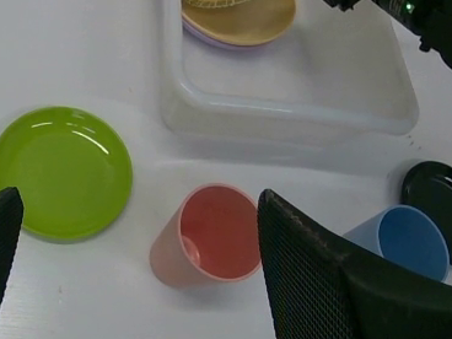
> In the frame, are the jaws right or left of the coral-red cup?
left
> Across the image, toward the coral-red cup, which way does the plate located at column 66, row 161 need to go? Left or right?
right
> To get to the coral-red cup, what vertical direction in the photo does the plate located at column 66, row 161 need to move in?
down
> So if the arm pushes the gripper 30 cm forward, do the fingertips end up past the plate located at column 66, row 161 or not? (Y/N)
Y
